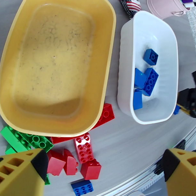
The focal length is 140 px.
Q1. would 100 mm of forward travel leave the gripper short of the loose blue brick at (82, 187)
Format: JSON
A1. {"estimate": false}

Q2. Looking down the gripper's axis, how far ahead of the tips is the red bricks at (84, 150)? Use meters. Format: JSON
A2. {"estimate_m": 0.115}

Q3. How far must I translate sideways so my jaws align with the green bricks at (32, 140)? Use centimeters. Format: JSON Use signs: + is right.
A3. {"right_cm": -12.3}

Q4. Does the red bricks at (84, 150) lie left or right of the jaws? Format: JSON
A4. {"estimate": "left"}

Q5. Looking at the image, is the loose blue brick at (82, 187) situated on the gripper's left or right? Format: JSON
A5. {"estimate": "left"}

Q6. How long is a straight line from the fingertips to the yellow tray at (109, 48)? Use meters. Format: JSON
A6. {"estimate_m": 0.173}

